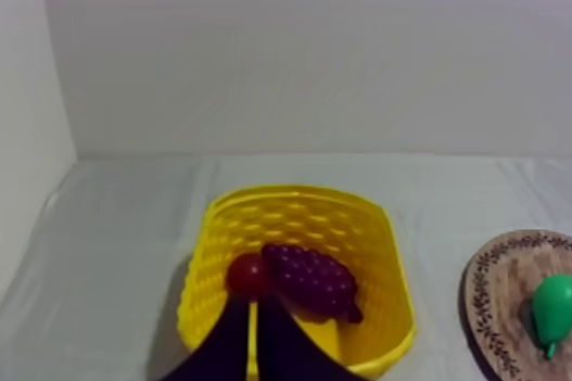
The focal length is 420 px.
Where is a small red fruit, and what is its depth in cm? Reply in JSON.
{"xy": [246, 269], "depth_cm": 44.9}
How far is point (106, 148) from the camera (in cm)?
76.1
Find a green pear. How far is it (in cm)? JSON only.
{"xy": [558, 301], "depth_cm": 37.0}
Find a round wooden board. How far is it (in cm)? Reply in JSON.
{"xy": [525, 255], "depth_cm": 49.3}
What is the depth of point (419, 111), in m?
0.682
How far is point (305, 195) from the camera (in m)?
0.460
